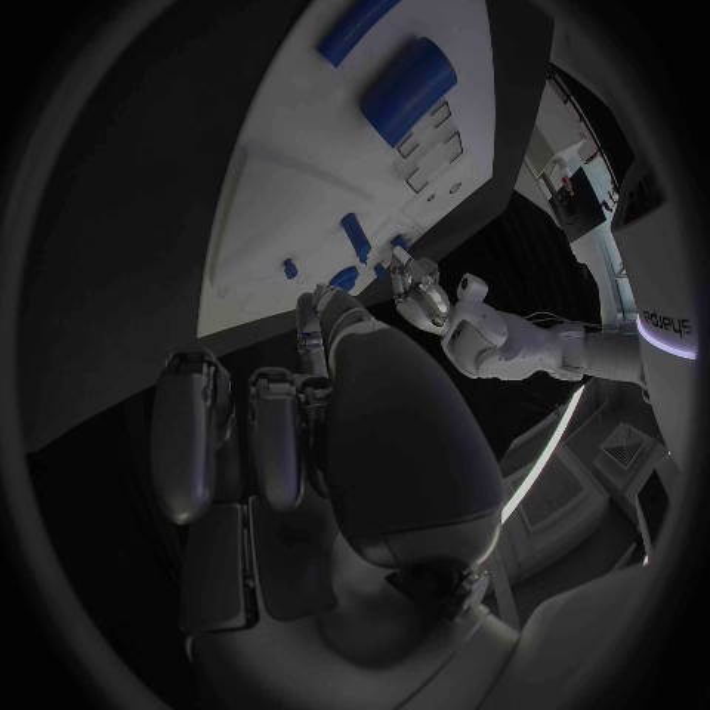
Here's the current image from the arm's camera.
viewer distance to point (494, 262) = 1.076 metres
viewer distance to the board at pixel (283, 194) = 0.122 metres
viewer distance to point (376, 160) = 0.152 metres
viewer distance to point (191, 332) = 0.210 metres
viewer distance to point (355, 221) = 0.187 metres
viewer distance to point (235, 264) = 0.150 metres
